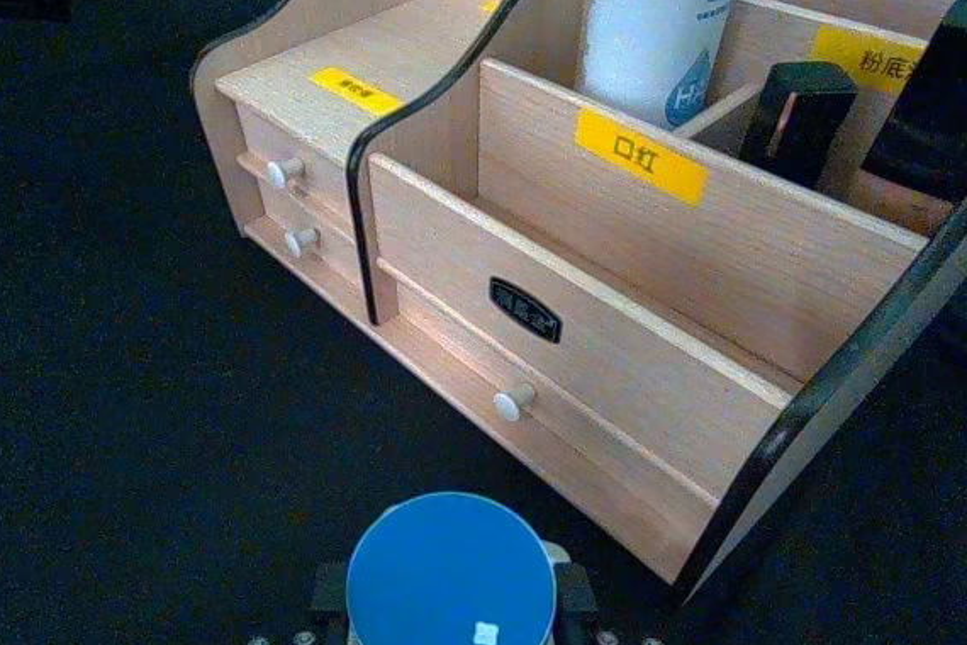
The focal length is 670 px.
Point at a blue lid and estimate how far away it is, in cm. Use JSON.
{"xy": [452, 581], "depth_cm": 15.0}
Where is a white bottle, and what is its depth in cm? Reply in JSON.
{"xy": [655, 21], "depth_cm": 20.7}
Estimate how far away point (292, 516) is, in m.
0.249
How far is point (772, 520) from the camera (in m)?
0.234
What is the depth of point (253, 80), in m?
0.296
